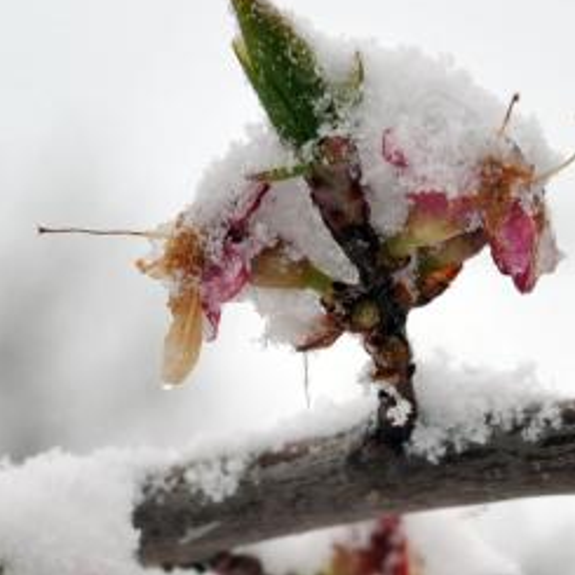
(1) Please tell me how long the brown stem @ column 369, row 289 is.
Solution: It measures roughly 0.026m.
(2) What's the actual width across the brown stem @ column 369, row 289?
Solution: Maybe 0.006m.
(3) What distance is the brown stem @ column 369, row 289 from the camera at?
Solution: Maybe 0.147m.
